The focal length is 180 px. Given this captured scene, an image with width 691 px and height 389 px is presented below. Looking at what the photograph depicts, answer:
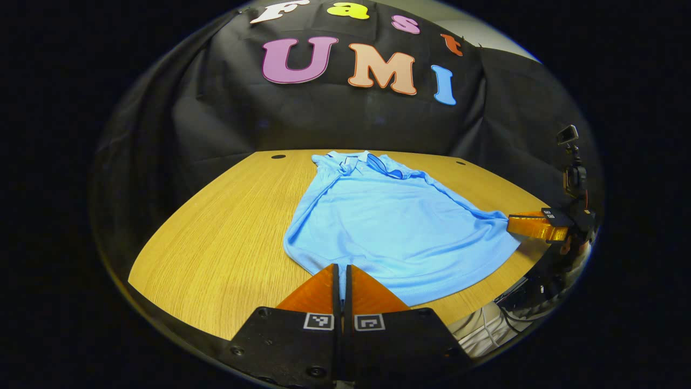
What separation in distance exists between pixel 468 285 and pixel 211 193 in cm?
49.5

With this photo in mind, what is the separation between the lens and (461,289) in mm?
132

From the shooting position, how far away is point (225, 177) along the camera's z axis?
0.400 metres

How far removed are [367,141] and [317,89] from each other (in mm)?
343

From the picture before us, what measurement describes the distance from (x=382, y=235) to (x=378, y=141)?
0.623m

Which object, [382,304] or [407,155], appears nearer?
[382,304]

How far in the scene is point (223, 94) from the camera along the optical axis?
47.2 cm

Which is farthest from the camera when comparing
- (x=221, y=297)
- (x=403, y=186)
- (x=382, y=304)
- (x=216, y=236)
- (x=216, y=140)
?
(x=216, y=140)

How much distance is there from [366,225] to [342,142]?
1.858ft

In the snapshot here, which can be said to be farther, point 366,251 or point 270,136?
point 270,136

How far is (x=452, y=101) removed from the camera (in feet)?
2.100

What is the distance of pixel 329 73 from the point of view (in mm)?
533

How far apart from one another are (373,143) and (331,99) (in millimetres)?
291

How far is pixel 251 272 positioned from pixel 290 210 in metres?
0.141

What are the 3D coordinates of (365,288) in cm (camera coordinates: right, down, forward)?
(1.4, 7.3, 10.7)

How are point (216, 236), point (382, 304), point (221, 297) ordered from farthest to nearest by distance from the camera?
1. point (216, 236)
2. point (221, 297)
3. point (382, 304)

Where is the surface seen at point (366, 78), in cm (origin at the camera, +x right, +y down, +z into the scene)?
(9.0, -57.7, 56.2)

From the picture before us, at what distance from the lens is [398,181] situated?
0.399m

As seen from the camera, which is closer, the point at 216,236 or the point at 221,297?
the point at 221,297

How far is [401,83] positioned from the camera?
0.583m

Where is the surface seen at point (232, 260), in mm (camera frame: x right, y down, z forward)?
(-134, 84, 162)

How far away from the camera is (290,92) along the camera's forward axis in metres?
0.558

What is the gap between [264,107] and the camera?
57.1 centimetres
